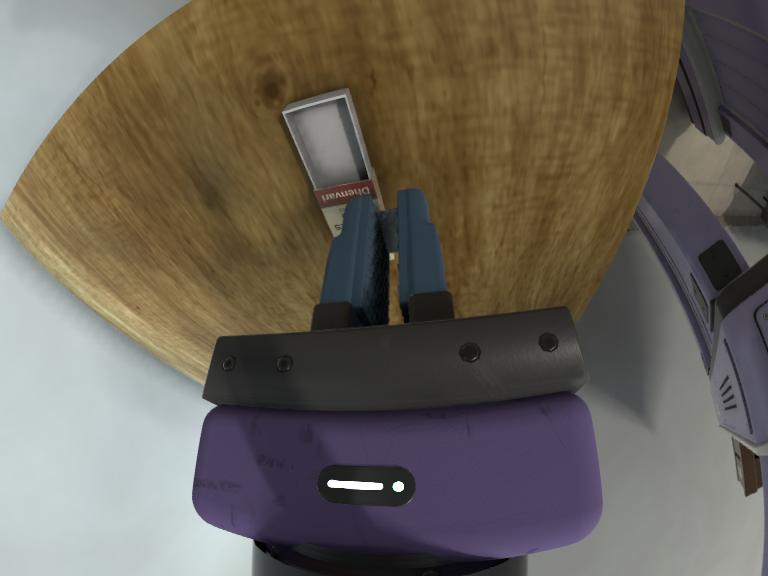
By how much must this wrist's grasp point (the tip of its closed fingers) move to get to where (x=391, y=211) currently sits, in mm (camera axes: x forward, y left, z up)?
(-12, 1, 4)

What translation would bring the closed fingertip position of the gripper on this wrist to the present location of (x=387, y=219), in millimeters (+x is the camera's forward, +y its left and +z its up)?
(-8, 2, 1)

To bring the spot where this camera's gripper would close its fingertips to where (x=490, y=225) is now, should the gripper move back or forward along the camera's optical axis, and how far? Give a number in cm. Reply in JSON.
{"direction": "forward", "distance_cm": 5.0}

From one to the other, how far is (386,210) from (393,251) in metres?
0.024

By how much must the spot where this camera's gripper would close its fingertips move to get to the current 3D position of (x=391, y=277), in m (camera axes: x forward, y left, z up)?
(0.094, -0.002, -0.019)

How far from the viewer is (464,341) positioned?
2.50 inches

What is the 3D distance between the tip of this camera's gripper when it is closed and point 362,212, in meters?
0.023

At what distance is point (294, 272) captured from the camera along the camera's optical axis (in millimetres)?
220

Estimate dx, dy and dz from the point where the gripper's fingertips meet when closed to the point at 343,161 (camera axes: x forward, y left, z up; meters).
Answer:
(0.015, 0.024, 0.038)

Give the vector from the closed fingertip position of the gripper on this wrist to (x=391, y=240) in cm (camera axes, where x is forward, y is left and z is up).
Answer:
(0.1, 0.1, -0.6)

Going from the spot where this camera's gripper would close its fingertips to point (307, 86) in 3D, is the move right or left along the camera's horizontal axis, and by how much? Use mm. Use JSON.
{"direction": "left", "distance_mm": 38}

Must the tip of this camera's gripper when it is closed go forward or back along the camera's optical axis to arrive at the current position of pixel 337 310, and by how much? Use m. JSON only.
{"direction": "back", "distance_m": 0.046}

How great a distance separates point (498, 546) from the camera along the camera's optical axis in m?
0.038

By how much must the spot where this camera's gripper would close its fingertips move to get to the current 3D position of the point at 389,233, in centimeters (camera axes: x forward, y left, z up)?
(-0.2, 0.2, -0.3)

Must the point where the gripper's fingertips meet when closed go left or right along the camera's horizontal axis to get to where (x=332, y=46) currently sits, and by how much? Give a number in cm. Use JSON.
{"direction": "left", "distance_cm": 2.5}

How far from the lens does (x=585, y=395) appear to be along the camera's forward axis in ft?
2.358

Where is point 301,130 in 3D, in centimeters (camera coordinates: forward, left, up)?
(12.9, 3.9, 7.5)

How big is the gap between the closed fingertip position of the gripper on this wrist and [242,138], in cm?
9.1
